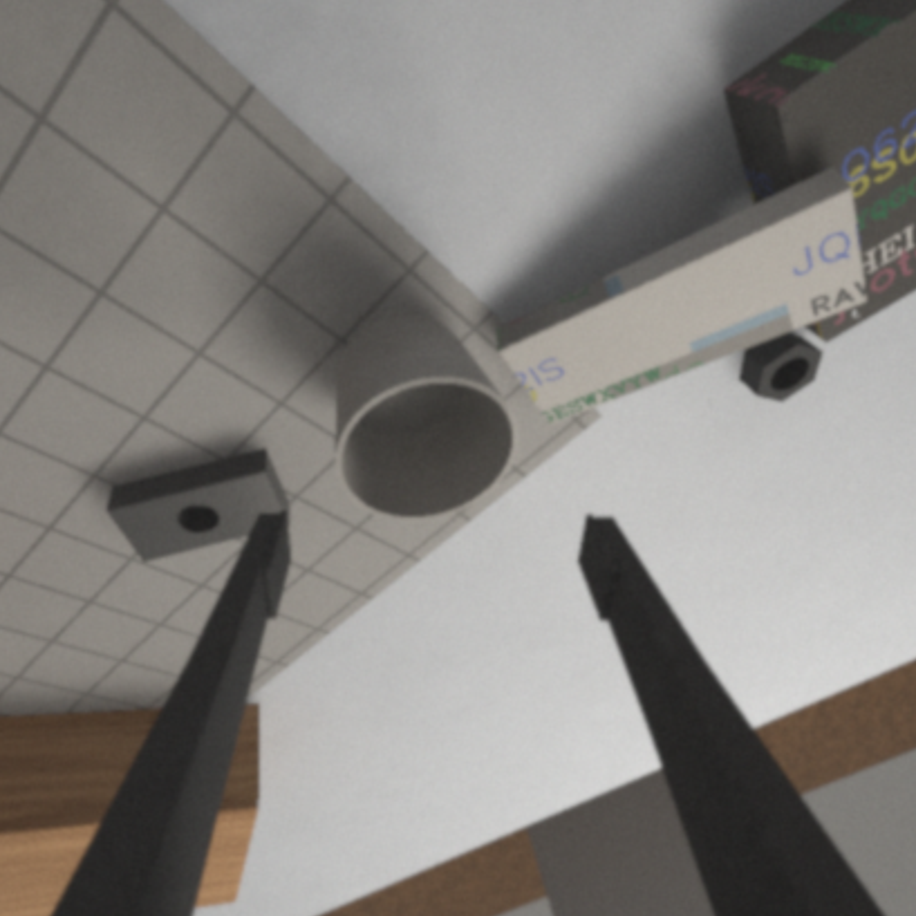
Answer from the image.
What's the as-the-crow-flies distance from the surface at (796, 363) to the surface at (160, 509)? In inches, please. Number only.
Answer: 11
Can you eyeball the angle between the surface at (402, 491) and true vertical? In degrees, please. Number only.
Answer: 5
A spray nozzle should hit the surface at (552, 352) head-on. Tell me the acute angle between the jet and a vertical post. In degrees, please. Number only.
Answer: 15
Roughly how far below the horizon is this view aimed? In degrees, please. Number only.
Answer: 46
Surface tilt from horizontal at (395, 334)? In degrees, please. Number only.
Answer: 84
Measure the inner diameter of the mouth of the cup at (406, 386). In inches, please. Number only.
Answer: 2
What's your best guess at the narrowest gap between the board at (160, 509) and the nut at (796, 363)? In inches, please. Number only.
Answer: 8
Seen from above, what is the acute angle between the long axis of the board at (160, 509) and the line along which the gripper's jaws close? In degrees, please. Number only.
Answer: 11
